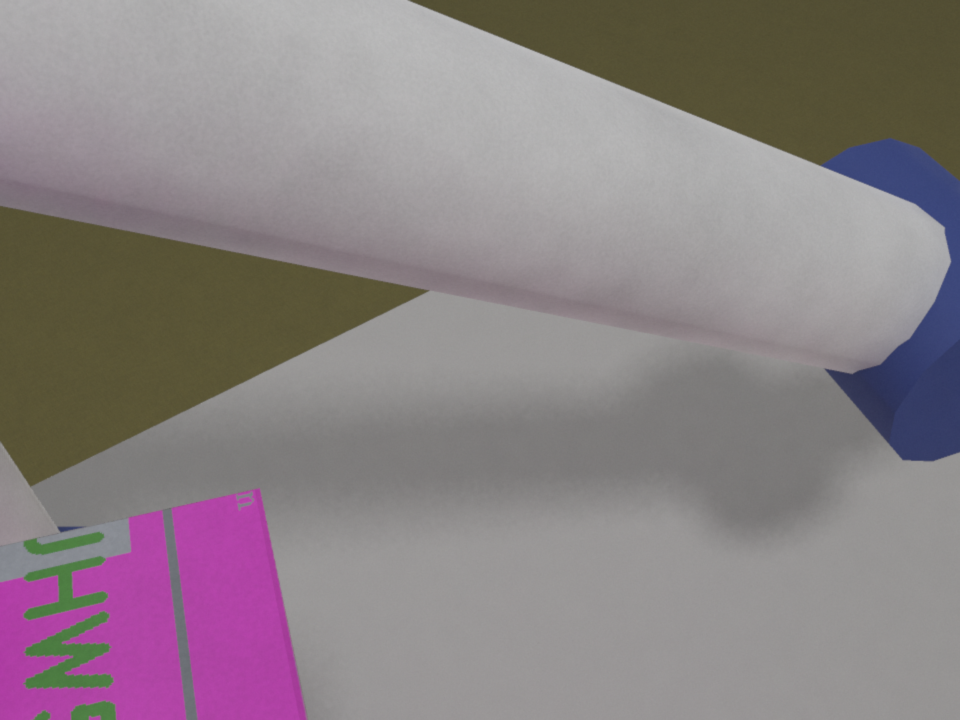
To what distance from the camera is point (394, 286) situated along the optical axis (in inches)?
72.53

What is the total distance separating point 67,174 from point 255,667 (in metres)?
0.084

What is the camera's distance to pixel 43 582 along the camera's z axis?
0.458ft

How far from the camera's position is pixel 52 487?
1.700 ft

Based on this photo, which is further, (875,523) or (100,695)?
(875,523)

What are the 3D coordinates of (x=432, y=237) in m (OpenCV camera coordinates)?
(-0.009, -0.024, 0.200)

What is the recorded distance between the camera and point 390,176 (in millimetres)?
186

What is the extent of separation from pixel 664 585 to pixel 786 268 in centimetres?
26.7

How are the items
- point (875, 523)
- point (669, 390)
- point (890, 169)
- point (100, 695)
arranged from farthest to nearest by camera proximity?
point (669, 390)
point (875, 523)
point (890, 169)
point (100, 695)

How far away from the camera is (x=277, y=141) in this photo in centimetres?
17.2

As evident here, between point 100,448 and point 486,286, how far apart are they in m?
1.471

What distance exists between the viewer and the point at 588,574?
1.610ft

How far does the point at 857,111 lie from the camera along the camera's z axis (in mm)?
2304

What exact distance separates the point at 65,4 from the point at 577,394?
0.446 m

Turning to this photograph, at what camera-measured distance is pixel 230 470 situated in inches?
20.82

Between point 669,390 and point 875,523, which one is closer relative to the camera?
point 875,523

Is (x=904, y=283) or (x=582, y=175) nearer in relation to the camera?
(x=582, y=175)

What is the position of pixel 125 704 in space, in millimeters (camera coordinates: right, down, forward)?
(-45, 43, 128)

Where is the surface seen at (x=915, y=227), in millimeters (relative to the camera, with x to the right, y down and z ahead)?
(127, -39, 295)

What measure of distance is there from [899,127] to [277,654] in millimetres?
2402

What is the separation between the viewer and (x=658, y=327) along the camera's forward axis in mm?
259

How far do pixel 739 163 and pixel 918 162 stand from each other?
4.72 inches

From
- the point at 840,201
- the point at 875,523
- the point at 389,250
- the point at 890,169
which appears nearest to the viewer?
the point at 389,250
